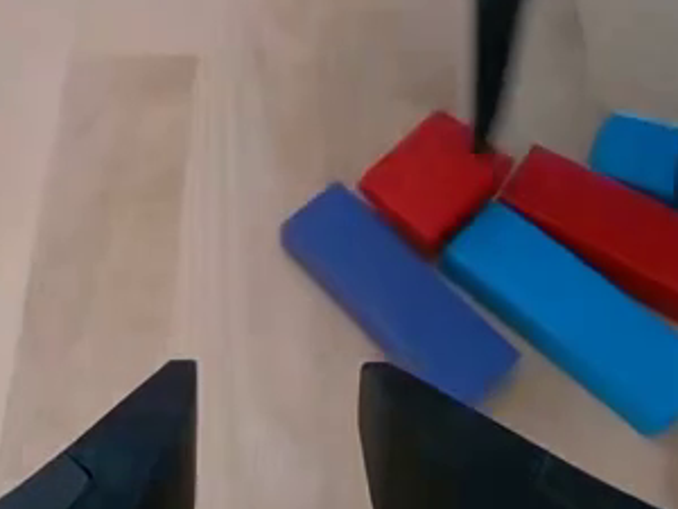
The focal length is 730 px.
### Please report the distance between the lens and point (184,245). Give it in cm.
23.4 cm.

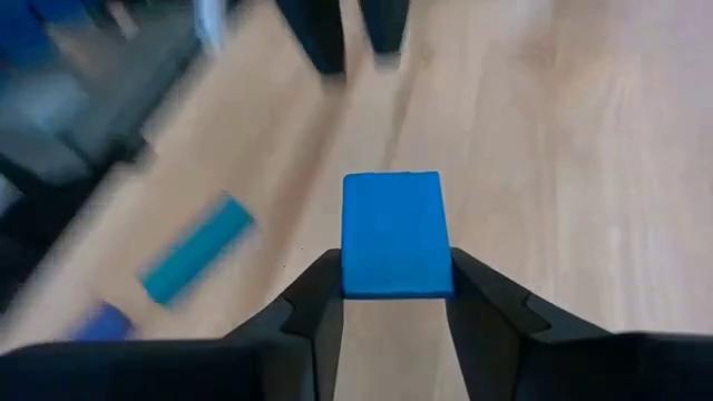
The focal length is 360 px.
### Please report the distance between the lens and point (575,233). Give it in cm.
17.3 cm.

